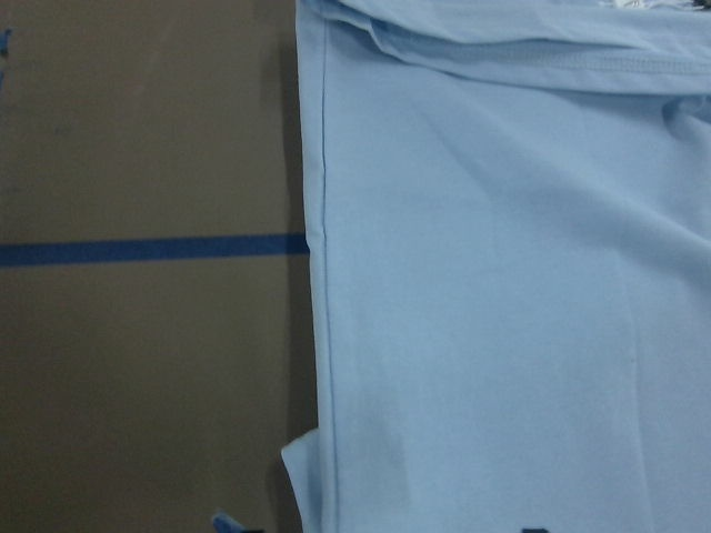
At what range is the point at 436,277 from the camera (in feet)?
0.75

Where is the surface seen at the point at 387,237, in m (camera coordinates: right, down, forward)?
(0.014, -0.015, 0.232)

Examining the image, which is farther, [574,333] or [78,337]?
[574,333]

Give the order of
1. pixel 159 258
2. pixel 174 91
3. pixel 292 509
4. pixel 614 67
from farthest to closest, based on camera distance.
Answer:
pixel 614 67, pixel 174 91, pixel 159 258, pixel 292 509

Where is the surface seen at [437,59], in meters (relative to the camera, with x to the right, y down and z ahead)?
(0.041, -0.107, 0.264)

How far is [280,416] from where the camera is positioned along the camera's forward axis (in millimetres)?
207

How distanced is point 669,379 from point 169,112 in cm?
25.9

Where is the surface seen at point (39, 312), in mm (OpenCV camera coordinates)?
(-128, 17, 209)

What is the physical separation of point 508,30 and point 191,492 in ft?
0.86

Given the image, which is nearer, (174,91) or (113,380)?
(113,380)

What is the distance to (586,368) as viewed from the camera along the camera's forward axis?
8.87 inches

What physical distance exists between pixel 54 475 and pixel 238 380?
0.243 ft

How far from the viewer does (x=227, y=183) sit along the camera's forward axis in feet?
0.77

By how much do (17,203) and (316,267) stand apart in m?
0.13

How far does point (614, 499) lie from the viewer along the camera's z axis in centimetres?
21.1

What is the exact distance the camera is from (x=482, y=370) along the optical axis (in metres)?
0.22

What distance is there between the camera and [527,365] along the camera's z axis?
222 millimetres

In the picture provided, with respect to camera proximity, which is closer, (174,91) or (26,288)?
(26,288)

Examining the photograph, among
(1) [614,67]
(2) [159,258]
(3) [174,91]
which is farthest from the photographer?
(1) [614,67]

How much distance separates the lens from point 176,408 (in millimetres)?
204

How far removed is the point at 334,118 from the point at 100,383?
15.6cm

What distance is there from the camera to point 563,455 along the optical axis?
0.700ft

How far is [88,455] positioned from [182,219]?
101 millimetres
